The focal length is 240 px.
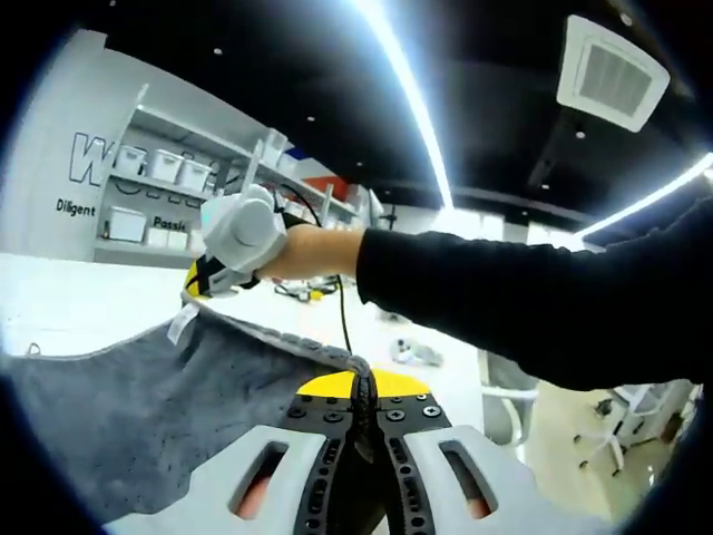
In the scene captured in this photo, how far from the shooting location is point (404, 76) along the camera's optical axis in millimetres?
1595

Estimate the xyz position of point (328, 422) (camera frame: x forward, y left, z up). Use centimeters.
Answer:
(6.6, 1.1, -5.2)

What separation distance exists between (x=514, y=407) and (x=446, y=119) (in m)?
3.032

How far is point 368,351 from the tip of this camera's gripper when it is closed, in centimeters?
42.4

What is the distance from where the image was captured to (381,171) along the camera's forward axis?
437.1 centimetres

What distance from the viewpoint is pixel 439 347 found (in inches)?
25.31

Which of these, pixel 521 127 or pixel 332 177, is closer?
pixel 521 127

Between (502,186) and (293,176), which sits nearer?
(293,176)

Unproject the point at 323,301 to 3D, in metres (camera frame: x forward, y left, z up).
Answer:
(0.993, 0.158, -0.147)

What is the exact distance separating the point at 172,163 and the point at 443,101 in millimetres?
2908

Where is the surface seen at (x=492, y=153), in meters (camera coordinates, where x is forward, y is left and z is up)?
(2.779, -1.942, 1.668)

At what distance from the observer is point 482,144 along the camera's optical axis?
267.3 centimetres

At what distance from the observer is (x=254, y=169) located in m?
2.284

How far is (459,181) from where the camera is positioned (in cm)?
407.2

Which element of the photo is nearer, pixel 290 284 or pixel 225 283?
pixel 225 283

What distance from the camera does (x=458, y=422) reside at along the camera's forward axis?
0.271 m

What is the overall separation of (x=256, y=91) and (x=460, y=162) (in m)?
3.259

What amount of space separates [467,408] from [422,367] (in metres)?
0.170

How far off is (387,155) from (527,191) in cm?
272.1

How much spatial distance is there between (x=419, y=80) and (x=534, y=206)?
3.675m

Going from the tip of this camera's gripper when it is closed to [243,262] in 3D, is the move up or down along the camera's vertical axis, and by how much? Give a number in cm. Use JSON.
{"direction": "up", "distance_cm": 5.5}

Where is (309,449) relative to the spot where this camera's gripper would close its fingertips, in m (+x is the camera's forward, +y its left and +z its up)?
(-0.074, 0.012, 0.000)

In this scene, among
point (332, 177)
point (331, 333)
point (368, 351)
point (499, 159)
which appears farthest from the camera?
point (332, 177)

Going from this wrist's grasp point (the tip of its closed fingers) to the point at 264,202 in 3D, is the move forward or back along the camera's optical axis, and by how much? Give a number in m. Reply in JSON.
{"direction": "forward", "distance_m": 0.061}

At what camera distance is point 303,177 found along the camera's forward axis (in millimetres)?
4051

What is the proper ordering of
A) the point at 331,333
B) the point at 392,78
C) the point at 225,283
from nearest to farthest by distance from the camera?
1. the point at 225,283
2. the point at 331,333
3. the point at 392,78

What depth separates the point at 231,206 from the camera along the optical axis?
180 millimetres
